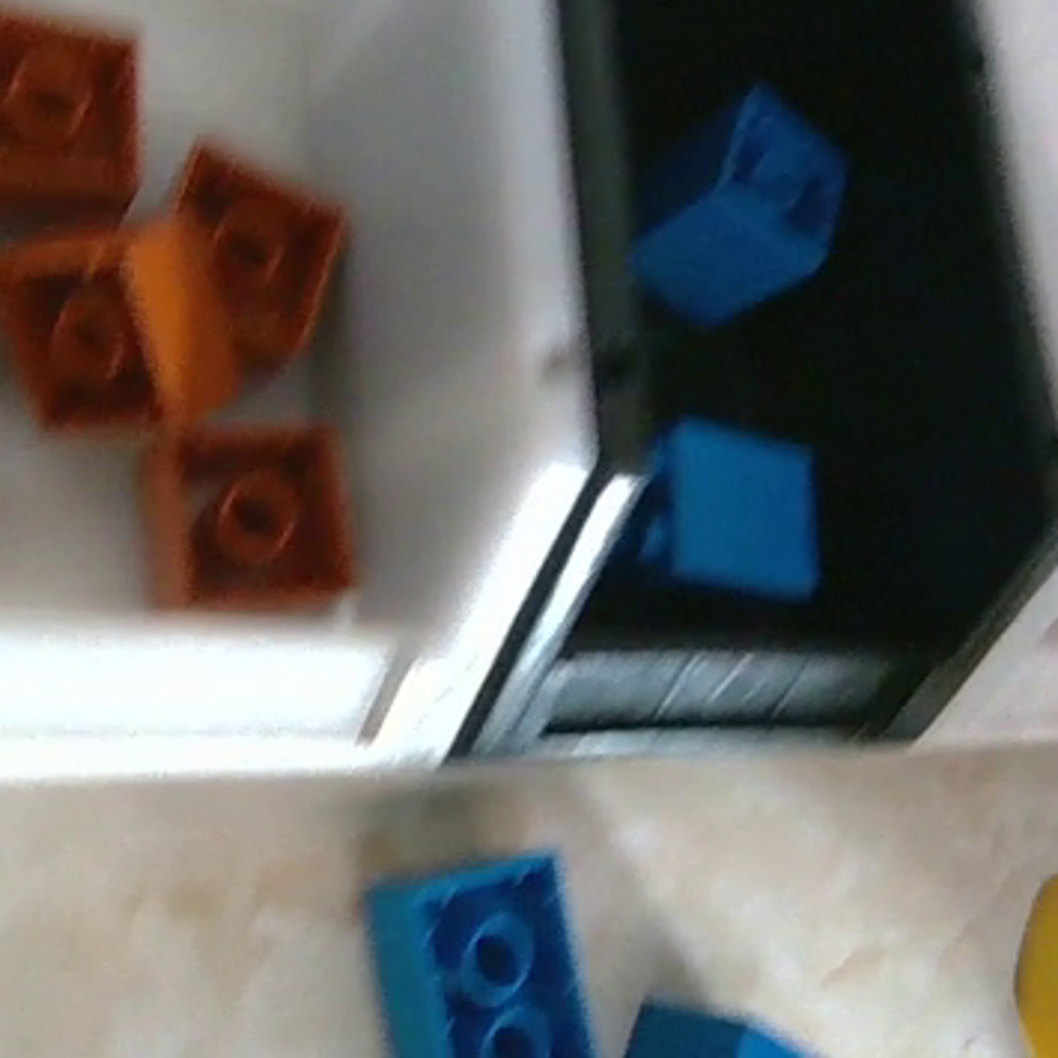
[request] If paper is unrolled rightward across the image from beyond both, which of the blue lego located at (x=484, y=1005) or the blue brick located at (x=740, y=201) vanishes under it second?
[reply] the blue brick
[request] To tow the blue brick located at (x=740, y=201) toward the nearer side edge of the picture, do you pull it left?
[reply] no
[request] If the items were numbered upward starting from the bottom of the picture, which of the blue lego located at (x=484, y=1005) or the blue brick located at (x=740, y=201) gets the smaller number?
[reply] the blue lego
